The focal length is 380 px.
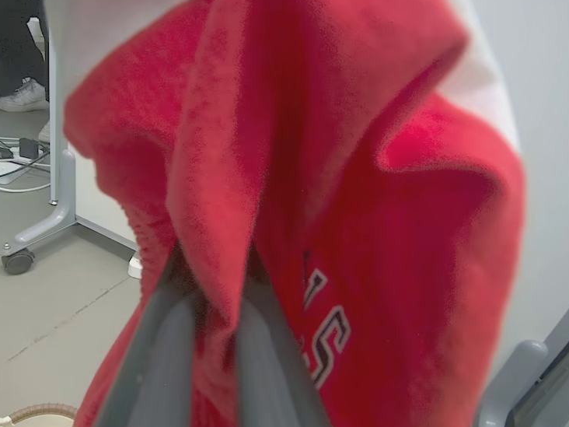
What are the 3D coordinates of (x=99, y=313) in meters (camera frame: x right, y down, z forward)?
(-0.382, 0.209, 0.739)

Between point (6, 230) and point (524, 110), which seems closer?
point (524, 110)

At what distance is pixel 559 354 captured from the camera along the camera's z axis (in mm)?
657

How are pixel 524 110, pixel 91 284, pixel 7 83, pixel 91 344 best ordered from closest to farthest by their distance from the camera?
pixel 524 110 < pixel 91 344 < pixel 91 284 < pixel 7 83

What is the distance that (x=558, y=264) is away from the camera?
0.600m

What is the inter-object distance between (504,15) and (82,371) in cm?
82.1

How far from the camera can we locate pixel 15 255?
73.9cm

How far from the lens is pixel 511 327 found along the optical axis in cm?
64.9

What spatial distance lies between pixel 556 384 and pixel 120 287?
0.815 metres

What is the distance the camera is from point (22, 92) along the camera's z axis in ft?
5.157

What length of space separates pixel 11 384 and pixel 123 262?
1.242ft

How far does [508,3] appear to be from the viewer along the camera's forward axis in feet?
1.649

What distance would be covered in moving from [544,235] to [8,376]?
33.60 inches

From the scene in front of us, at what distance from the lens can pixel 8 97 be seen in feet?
5.078

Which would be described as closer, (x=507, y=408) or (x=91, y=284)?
(x=507, y=408)

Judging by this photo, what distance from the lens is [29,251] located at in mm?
774

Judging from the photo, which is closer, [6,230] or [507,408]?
[507,408]

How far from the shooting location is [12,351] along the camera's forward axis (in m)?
0.607

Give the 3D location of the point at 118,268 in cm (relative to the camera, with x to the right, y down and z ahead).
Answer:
(-40.0, 13.4, 87.2)

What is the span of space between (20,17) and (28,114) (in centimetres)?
41.0

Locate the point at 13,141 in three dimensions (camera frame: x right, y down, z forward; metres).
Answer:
(-1.008, -0.271, 1.264)

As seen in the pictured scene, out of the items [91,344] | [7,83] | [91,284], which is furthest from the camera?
[7,83]

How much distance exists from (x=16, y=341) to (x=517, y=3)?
3.027 ft
